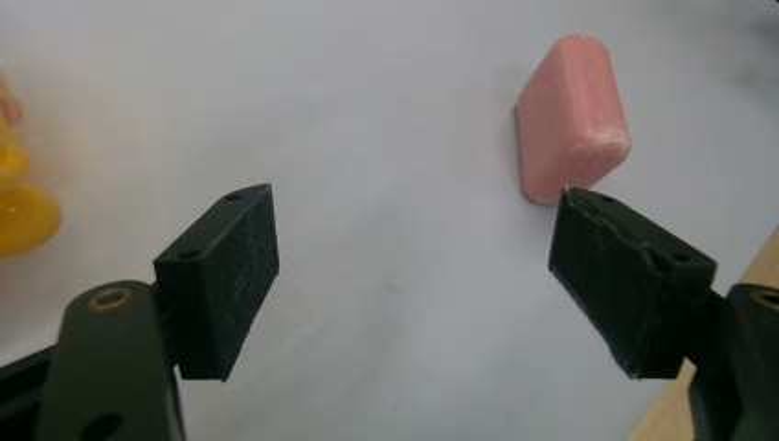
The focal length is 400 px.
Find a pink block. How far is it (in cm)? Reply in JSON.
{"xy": [572, 114], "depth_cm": 18.2}
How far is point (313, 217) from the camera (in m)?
0.187
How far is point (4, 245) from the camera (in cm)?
14.8
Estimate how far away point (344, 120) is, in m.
0.217
